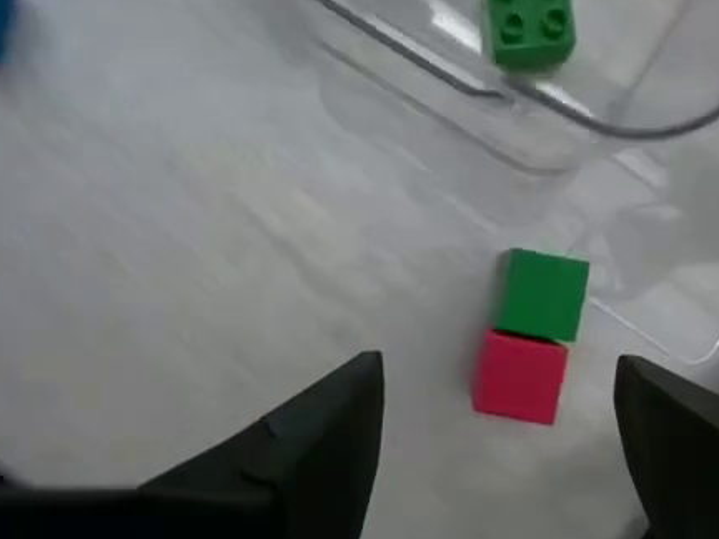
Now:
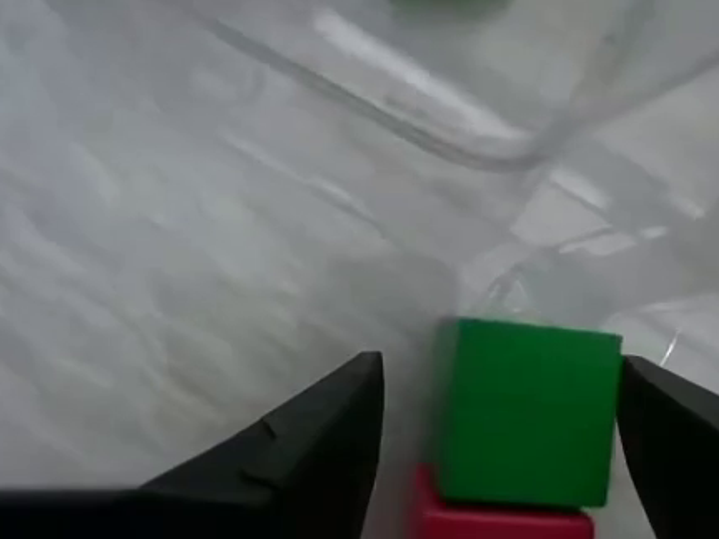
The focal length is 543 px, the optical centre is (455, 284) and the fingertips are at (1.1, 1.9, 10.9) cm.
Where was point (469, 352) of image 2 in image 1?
[517, 265]
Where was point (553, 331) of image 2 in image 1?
[559, 258]
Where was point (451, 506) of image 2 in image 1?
[501, 333]
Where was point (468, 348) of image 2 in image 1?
[516, 264]
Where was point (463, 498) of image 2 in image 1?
[505, 329]
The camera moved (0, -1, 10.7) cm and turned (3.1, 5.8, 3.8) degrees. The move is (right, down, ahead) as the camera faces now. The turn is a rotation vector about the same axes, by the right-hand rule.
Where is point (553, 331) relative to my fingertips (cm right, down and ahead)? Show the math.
Same point in image 1: (559, 258)
Lens distortion: small
With the camera's turn undone = (559, 258) rotated by (-3.1, -5.8, -3.8) degrees = (502, 283)
Parallax in x = 502 - 553 = -51 px
Pixels from centre = 502 - 455 = 47 px
Depth = (focal length * move right - pixels from centre * move ahead) / parallax = (543 * 0 - 47 * 10.7) / (-51) = (0 - 502.9) / (-51) = -502.9 / (-51) = 9.9 cm
Right of the camera = (x - centre x) * depth / focal length = (553 - 455) * 9.9 / 543 = 1.8 cm
Down from the camera = (y - centre y) * depth / focal length = (331 - 284) * 9.9 / 543 = 0.9 cm
Offset = (right, down, depth) - fingertips = (1.8, 0.9, 9.9) - (1.1, 1.9, 10.9) = (0.7, -1.0, -1.0) cm
Between the fingers? maybe
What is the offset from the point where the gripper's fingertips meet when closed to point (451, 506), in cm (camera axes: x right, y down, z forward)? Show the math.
Same point in image 1: (501, 333)
Lens distortion: small
With the camera's turn undone = (501, 333) rotated by (-3.1, -5.8, -3.8) degrees = (450, 361)
Parallax in y = 361 - 506 = -145 px
Pixels from centre = 361 - 284 = 77 px
Depth = (focal length * move down - pixels from centre * move ahead) / parallax = (543 * (-1) - 77 * 10.7) / (-145) = (-543 - 823.9) / (-145) = -1366.9 / (-145) = 9.4 cm
Right of the camera = (x - centre x) * depth / focal length = (451 - 455) * 9.4 / 543 = -0.1 cm
Down from the camera = (y - centre y) * depth / focal length = (506 - 284) * 9.4 / 543 = 3.8 cm
Offset = (right, down, depth) - fingertips = (-0.1, 3.8, 9.4) - (1.1, 1.9, 10.9) = (-1.2, 1.9, -1.5) cm
Between the fingers? maybe
